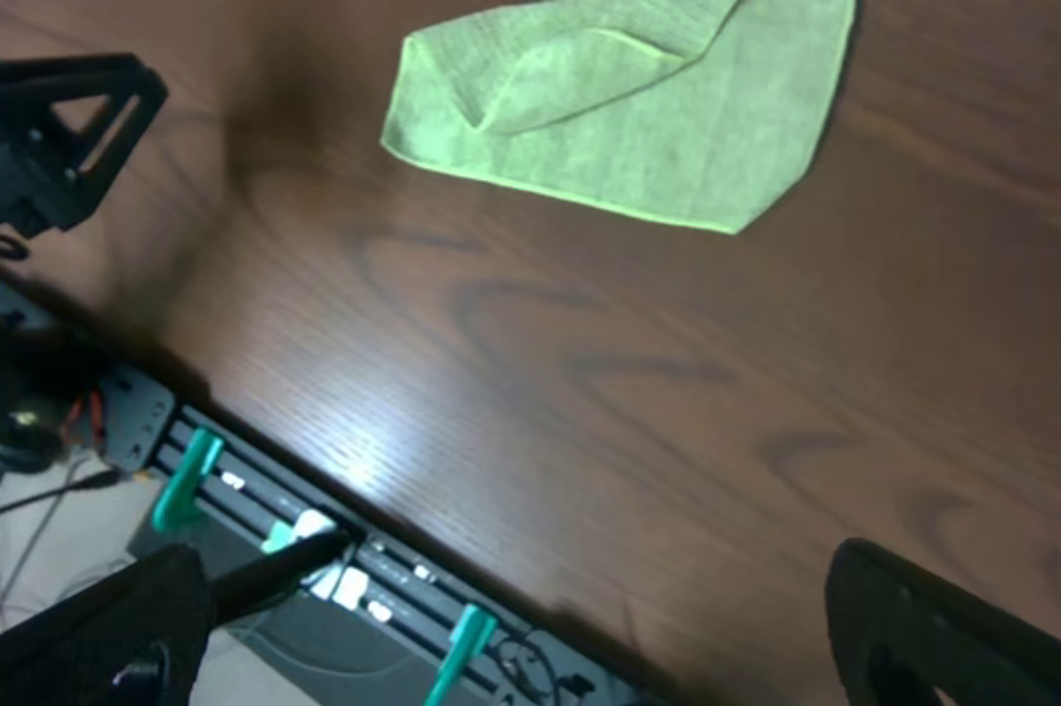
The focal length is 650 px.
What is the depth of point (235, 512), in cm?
46.7
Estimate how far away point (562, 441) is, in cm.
44.9
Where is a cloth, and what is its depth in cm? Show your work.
Position in the image: (635, 108)
Edges: (389, 116), (825, 116)
Apparent span = 825 - 389 = 436 px
Physical span: about 30.8 cm
Depth = focal length * physical span / apparent span = 650 * 30.8 / 436 = 45.9 cm
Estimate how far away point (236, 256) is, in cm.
50.2
